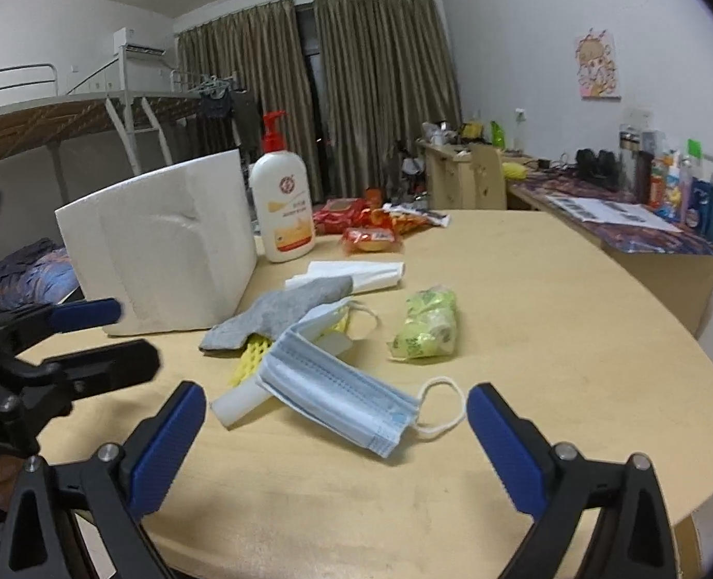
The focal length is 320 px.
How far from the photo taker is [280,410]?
19.6 centimetres

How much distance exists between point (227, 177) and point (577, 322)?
38.8 centimetres

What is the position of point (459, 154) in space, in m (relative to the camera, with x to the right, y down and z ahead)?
(0.563, -0.723, 1.533)

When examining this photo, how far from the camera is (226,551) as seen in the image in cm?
10.7

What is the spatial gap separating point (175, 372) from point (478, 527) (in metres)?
0.25

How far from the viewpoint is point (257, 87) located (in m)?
3.04

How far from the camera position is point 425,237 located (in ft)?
1.50

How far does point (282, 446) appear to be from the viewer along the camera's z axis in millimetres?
170

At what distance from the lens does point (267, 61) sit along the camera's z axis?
2.88 metres

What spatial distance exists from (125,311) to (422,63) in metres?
3.77

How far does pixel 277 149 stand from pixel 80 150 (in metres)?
2.86

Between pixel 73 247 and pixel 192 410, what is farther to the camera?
pixel 73 247

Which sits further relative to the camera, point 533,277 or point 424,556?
point 533,277

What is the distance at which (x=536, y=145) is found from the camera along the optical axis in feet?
4.99

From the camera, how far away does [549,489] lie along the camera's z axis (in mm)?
57

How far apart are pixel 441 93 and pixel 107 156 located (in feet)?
11.57

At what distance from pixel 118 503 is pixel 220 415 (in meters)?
0.15

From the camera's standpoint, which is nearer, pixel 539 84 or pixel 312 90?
pixel 539 84

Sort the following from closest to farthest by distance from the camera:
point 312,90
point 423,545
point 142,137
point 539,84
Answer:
1. point 423,545
2. point 539,84
3. point 142,137
4. point 312,90

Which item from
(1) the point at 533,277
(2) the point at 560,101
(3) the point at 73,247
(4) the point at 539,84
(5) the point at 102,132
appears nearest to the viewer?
(3) the point at 73,247

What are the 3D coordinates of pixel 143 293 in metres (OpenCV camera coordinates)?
(-0.204, 0.003, 0.257)

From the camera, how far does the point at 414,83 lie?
296.0 cm

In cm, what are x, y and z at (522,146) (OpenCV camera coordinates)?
(110.1, -93.1, 172.3)
